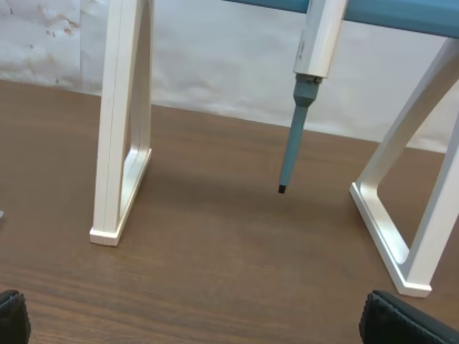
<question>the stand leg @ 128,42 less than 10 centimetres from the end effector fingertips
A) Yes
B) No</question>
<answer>B</answer>
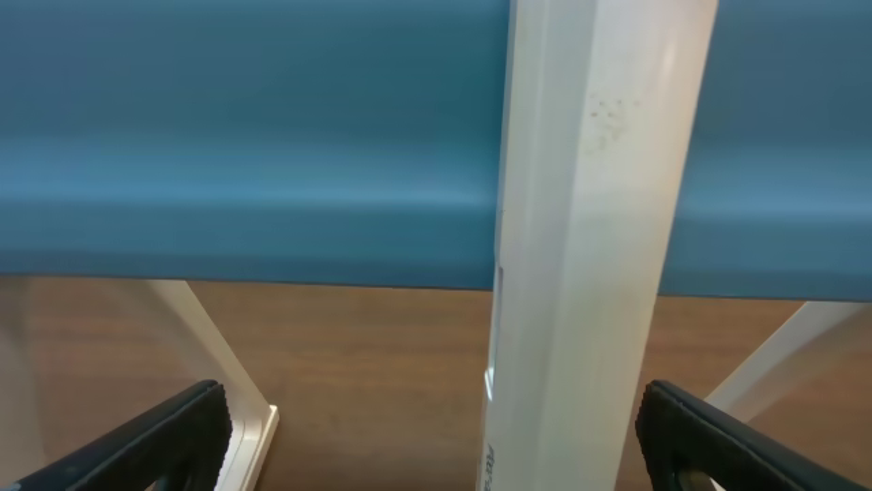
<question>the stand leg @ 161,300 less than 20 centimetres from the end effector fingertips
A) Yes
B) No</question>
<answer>A</answer>
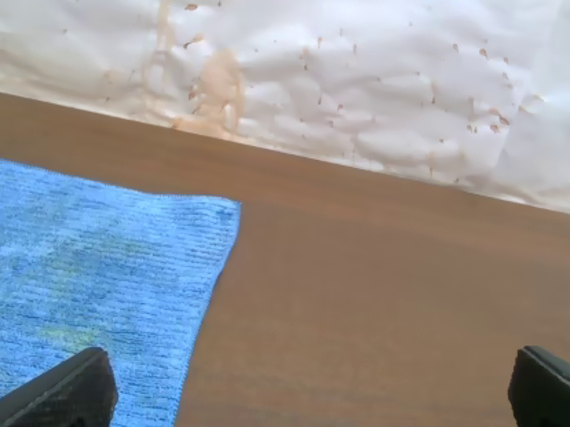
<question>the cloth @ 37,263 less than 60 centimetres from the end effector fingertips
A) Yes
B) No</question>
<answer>A</answer>
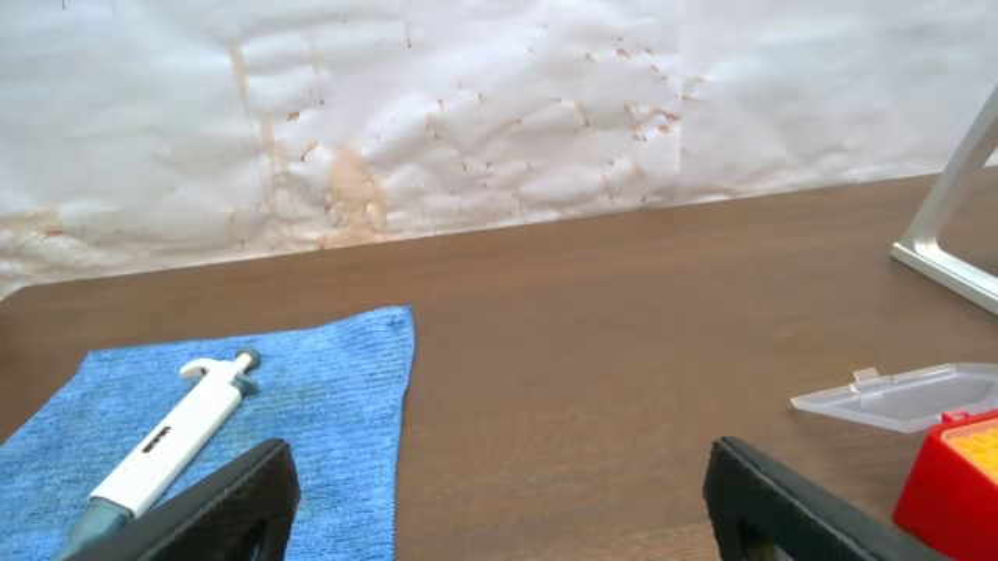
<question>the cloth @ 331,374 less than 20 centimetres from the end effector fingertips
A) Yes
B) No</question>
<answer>B</answer>
